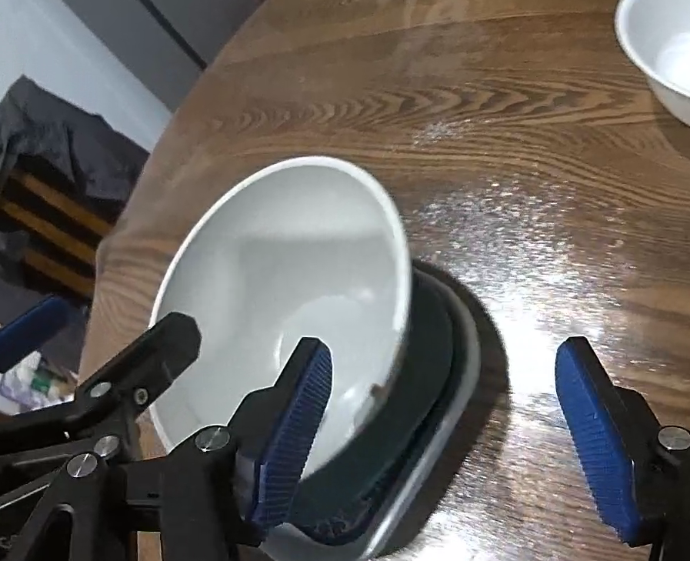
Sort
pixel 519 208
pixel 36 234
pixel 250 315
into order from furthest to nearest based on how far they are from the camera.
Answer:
pixel 36 234
pixel 250 315
pixel 519 208

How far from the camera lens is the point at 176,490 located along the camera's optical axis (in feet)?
0.24

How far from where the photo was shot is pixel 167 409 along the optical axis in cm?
20.3

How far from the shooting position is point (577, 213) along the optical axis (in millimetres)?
203

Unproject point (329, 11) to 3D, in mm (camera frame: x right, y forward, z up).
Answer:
(-25, 406, 256)

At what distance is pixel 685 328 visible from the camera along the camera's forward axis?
0.16 metres

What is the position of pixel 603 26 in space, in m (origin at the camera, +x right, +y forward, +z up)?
(0.159, 0.235, 0.160)

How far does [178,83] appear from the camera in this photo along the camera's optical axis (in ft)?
5.17

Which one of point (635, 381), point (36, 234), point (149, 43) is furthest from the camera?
point (149, 43)

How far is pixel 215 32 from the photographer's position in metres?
1.23

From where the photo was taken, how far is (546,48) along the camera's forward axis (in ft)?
0.83

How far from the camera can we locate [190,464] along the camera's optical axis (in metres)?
0.08

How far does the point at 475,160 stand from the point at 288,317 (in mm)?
132

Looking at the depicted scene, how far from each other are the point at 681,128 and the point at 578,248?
0.288ft

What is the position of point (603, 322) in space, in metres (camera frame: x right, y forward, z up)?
(0.107, 0.178, -0.020)

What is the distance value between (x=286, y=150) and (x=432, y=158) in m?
0.12

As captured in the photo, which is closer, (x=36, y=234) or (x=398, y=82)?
(x=398, y=82)

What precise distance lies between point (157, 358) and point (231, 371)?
98 mm

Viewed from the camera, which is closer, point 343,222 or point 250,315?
point 343,222

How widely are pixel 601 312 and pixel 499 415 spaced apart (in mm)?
62

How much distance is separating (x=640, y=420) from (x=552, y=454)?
0.10 m

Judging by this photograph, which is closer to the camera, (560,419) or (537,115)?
(560,419)

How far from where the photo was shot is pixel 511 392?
0.19 m
